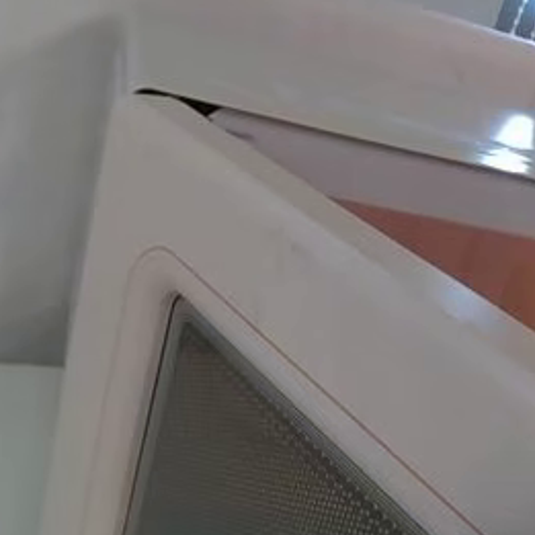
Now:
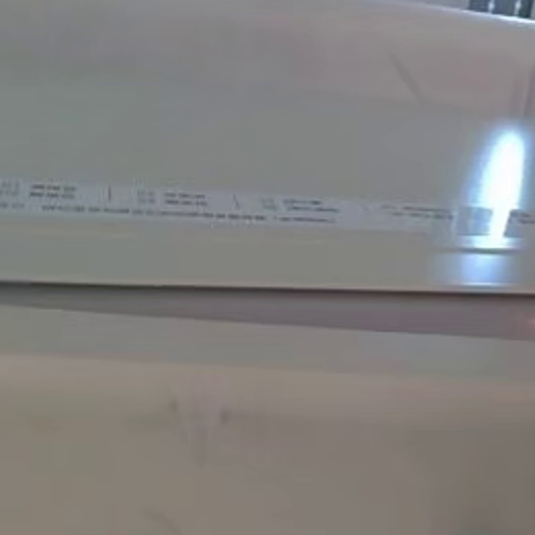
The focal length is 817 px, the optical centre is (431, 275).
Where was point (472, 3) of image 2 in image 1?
[498, 26]
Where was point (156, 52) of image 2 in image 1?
[293, 34]
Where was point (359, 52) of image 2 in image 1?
[429, 53]
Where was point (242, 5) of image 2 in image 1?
[355, 9]
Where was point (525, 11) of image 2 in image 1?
out of view
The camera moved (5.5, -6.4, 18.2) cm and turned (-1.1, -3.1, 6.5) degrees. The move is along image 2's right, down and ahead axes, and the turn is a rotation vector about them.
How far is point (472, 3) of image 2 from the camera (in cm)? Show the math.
In image 1: (498, 26)
Lens distortion: small
Corrected for the turn = (498, 26) rotated by (1.1, 3.1, -6.5) degrees = (513, -1)
Parallax in x = 513 - 472 = 41 px
Pixels from centre = 513 - 431 = 82 px
Depth = (focal length × move right - pixels from centre × move ahead) / parallax = (817 × 5.5 - 82 × 18.2) / 41 = (4493.5 - 1492.4) / 41 = 3001.1 / 41 = 73.2 cm
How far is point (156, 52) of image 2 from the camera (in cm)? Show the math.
In image 1: (293, 34)
Lens distortion: small
Corrected for the turn = (293, 34) rotated by (1.1, 3.1, -6.5) degrees = (310, 34)
Parallax in x = 310 - 156 = 154 px
Pixels from centre = 310 - 431 = -121 px
Depth = (focal length × move right - pixels from centre × move ahead) / parallax = (817 × 5.5 - (-121) × 18.2) / 154 = (4493.5 - (-2202.2)) / 154 = 6695.7 / 154 = 43.5 cm
